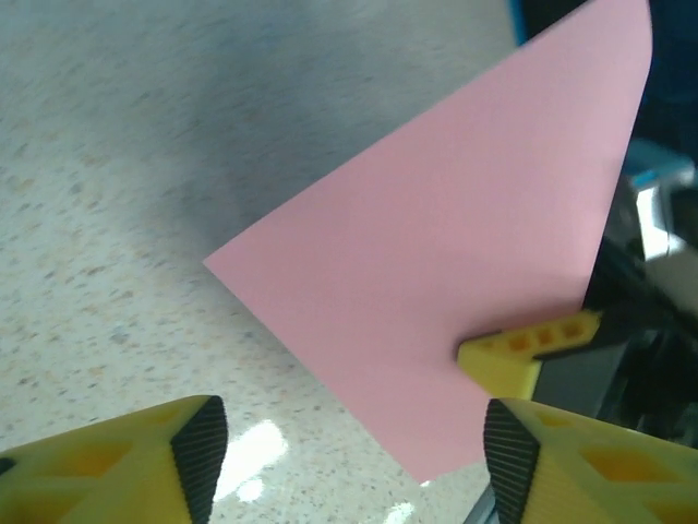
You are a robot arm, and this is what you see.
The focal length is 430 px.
[request] Vertical misalignment, gripper frame, to the pink paper at (459, 229): how much and which way?
[reply] 0.5 centimeters up
[request] For alignment with the pink paper at (459, 229), what lateral step should the arm take?
[reply] 4.3 centimeters right
[request] Find the distance between the pink paper at (459, 229) and the camera.
[reply] 17.5 centimeters
